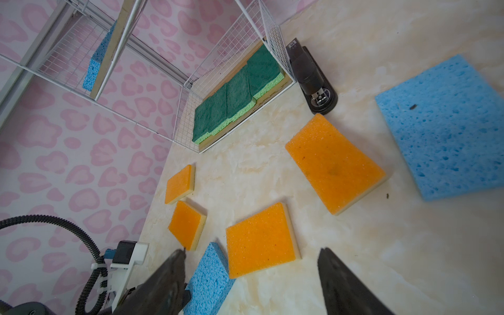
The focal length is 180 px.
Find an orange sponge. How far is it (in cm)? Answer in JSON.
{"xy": [342, 174], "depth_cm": 20.5}
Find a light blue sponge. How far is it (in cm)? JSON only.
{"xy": [95, 61], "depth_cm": 28.5}
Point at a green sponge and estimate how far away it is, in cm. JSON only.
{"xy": [266, 75], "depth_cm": 34.2}
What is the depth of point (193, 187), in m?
0.453
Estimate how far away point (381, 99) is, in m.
0.208
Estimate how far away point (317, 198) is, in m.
0.235
